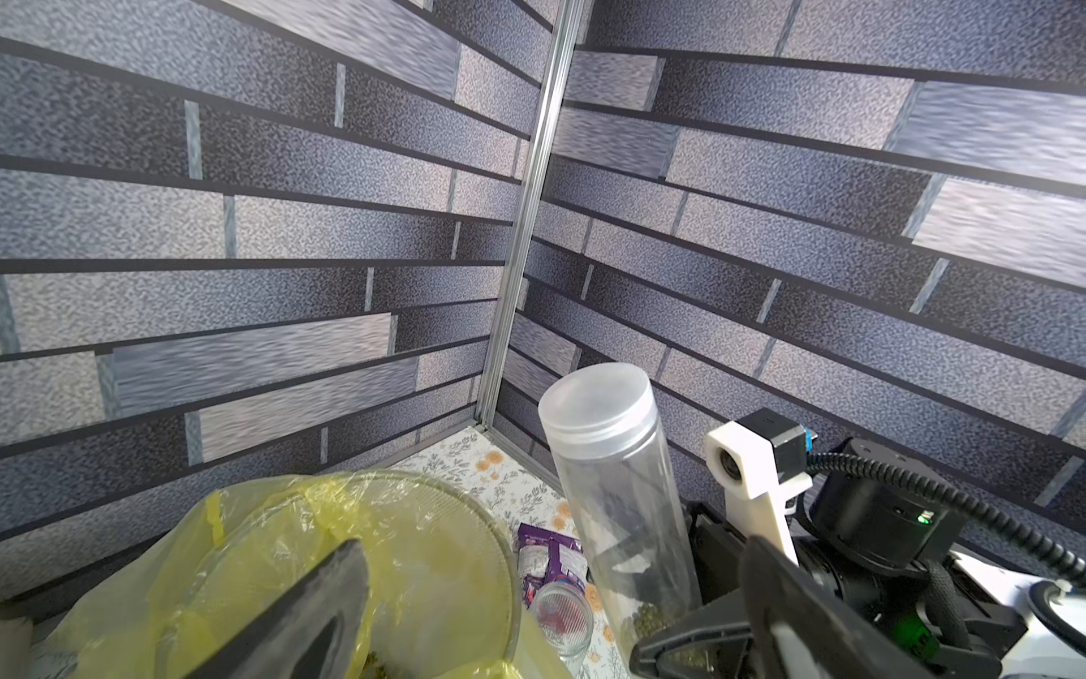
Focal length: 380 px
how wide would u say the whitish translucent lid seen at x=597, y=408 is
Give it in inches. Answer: That'd be about 1.9 inches.
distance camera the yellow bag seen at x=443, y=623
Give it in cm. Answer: 38.5 centimeters or so.
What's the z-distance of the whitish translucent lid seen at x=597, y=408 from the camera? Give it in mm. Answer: That's 161 millimeters.
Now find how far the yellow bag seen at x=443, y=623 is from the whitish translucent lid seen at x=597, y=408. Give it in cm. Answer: The distance is about 35.3 centimeters.
